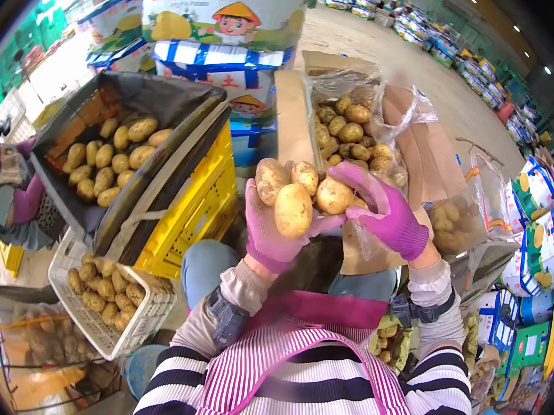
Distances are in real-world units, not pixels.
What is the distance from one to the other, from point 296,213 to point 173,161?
24.2cm

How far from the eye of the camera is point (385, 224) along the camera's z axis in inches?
9.70

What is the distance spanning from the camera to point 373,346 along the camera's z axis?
0.53 metres

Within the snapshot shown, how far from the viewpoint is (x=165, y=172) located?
340 millimetres

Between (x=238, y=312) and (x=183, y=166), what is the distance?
0.28 meters

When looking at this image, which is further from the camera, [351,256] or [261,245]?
[351,256]

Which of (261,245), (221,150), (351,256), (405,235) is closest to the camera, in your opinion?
(405,235)

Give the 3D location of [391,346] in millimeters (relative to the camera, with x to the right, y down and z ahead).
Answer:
(474, 559, 637)

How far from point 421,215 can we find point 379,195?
313 mm

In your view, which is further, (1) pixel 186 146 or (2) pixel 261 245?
(1) pixel 186 146

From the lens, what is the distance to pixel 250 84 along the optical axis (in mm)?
538

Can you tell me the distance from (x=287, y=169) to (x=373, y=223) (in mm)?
165

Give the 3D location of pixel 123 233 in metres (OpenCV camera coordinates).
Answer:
(-0.257, 0.039, 0.288)

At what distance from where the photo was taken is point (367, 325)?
0.44 m

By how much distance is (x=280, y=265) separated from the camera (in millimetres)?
313

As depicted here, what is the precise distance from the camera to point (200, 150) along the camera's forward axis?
40.9cm

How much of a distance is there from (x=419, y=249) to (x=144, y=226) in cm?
45.5

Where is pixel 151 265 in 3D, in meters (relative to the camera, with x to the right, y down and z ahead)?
(-0.296, 0.131, 0.424)

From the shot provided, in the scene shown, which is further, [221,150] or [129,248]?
[221,150]

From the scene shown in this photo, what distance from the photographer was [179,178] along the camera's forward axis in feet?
1.26

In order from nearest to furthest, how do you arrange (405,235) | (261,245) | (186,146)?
(405,235), (261,245), (186,146)

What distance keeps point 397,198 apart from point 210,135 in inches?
14.45

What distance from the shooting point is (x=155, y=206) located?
34.5 cm
